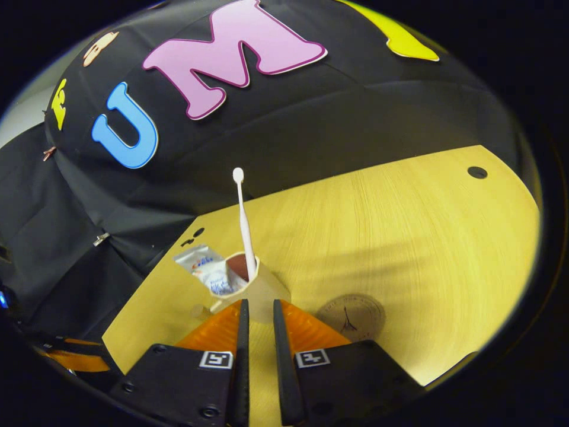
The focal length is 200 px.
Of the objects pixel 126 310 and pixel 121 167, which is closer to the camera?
pixel 126 310

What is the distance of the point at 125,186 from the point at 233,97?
0.617 m

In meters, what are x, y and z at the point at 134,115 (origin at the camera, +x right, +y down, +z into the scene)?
(-0.409, -0.332, 0.351)

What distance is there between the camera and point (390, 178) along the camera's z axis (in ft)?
1.240

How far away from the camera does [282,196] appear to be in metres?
0.552

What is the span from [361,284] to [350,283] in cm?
1.6

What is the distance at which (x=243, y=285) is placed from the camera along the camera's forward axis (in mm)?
214

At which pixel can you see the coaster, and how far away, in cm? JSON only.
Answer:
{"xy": [354, 314], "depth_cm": 19.3}

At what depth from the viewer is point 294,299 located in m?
0.253

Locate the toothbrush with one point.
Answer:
(245,225)

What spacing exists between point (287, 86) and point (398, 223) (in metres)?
0.361

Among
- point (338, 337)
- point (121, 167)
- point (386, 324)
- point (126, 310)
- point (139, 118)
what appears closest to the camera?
point (338, 337)

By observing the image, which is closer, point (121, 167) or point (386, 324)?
point (386, 324)

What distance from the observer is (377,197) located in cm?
35.0

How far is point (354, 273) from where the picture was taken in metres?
0.245

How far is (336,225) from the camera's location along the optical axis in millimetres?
347

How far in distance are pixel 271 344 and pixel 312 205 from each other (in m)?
0.338

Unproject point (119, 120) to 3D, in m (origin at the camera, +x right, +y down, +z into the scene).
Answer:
(-0.490, -0.345, 0.354)

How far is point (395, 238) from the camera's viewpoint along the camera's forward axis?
255mm
